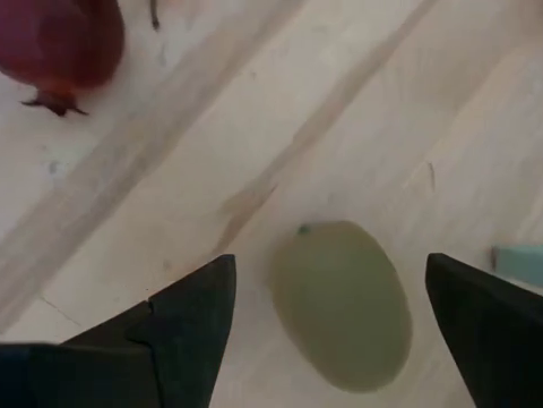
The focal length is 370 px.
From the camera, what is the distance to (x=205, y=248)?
6.74 inches

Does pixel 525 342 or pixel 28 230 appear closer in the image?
pixel 525 342

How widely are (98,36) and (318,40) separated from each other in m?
0.10

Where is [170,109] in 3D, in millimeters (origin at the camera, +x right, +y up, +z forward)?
(-46, 43, 169)

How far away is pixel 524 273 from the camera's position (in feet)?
0.55

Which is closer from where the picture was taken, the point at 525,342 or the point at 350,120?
the point at 525,342

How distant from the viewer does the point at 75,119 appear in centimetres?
16.3

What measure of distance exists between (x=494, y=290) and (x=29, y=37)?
0.15 metres

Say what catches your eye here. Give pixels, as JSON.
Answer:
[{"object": "brown-green oval fruit", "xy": [341, 300]}]

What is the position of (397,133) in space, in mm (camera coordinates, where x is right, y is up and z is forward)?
(65, 36, 184)

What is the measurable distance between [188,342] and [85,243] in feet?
0.37

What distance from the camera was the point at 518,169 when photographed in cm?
19.4

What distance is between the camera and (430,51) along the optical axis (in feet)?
0.61

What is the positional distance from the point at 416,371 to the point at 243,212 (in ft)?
0.40

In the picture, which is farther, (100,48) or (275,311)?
(275,311)

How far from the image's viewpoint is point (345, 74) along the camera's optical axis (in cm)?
18.0

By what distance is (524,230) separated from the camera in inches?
7.67

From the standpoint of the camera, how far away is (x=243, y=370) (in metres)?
0.17
